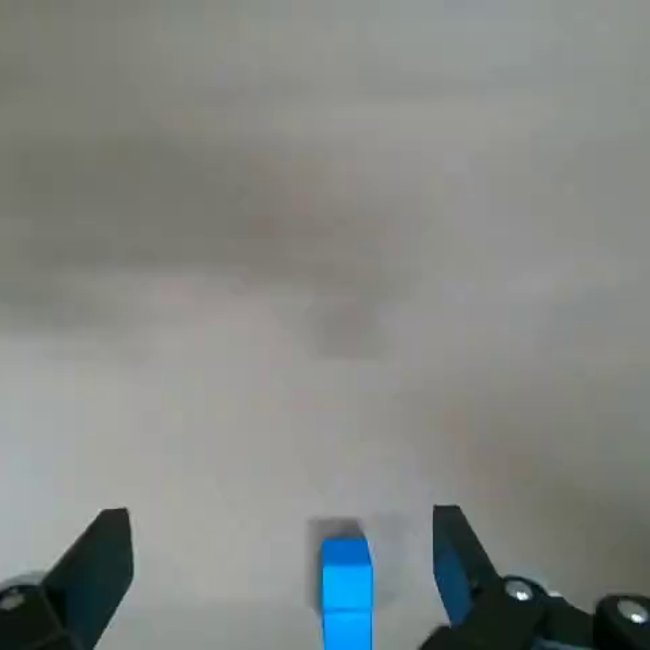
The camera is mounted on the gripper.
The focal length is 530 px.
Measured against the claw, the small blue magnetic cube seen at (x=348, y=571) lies right.
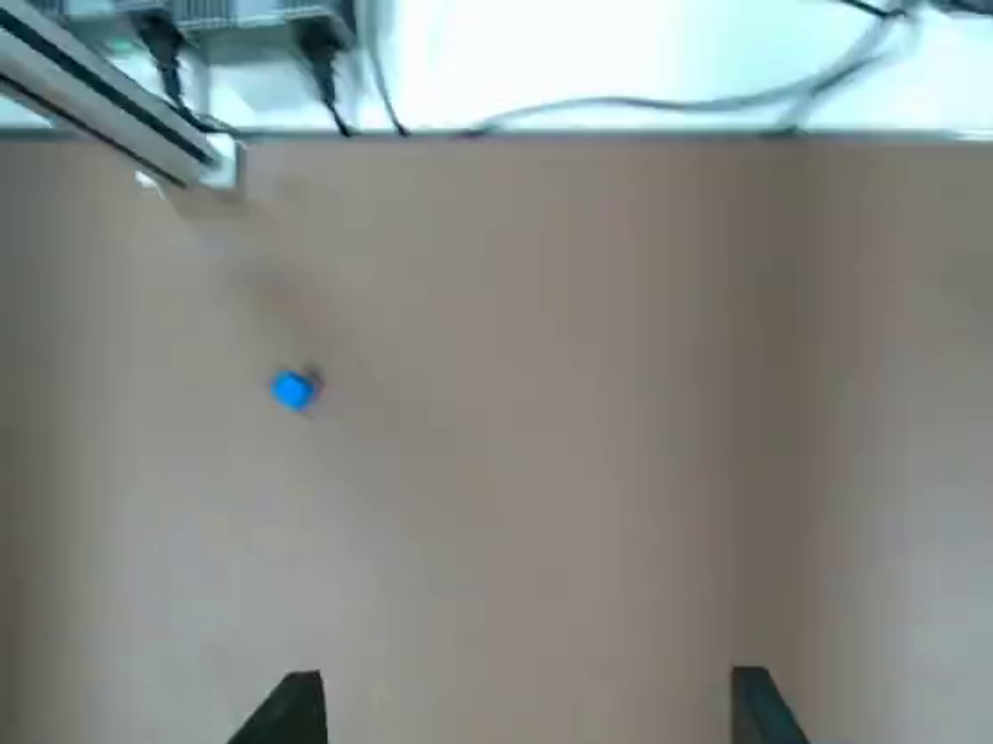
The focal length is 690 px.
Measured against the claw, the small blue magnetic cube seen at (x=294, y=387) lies left.
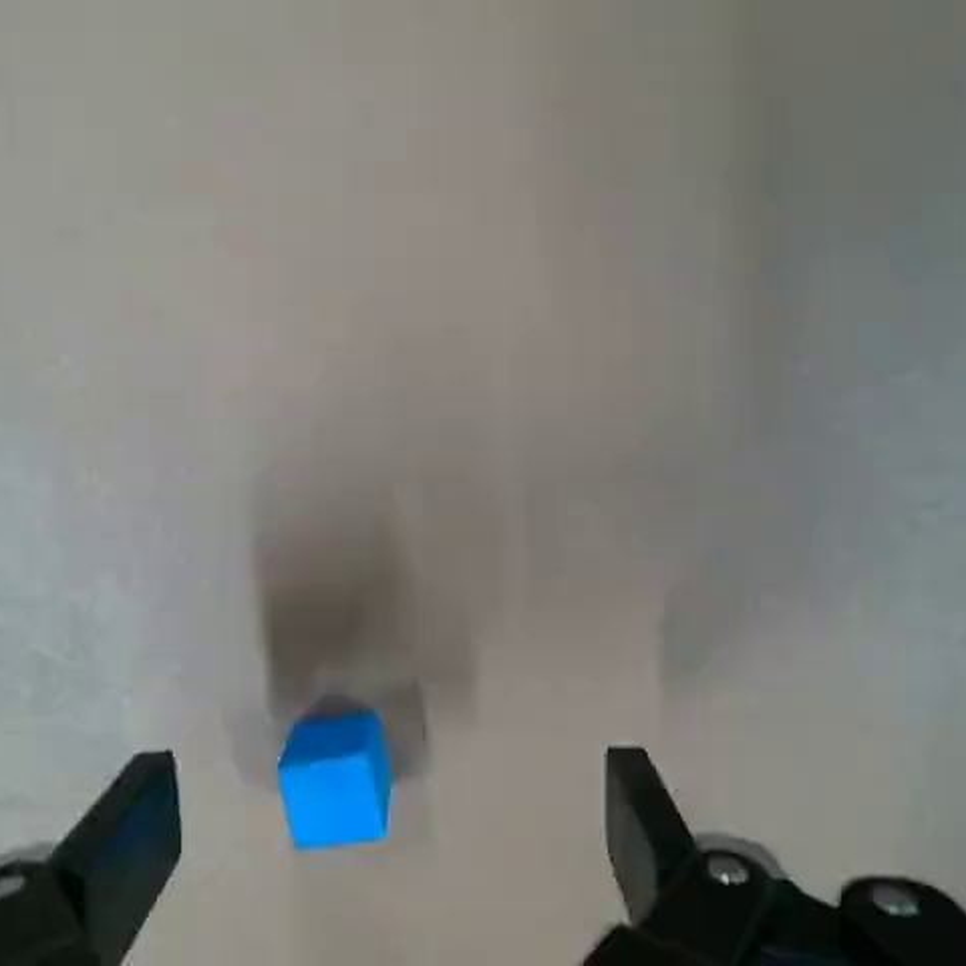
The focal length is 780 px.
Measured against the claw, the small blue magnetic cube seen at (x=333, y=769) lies left.
